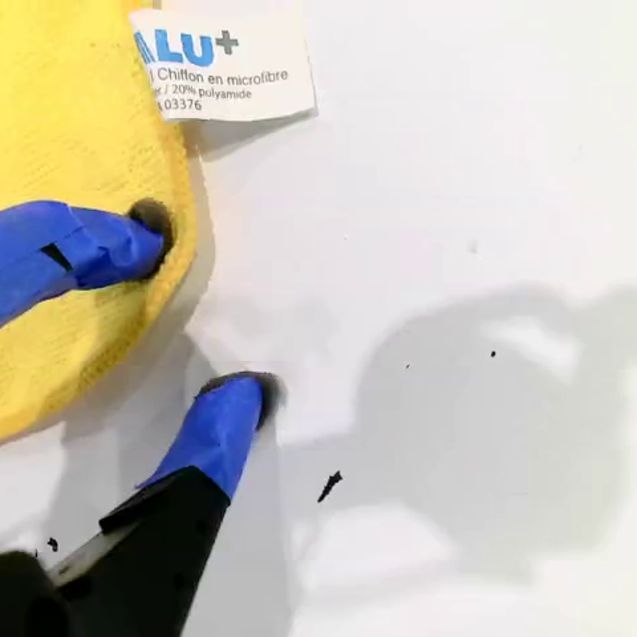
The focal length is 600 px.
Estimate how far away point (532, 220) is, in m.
0.132
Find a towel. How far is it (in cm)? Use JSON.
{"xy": [4, 120], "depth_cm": 16.5}
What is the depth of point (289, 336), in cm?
15.0
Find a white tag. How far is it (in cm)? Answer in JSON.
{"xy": [222, 68], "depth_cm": 14.3}
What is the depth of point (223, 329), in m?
0.154
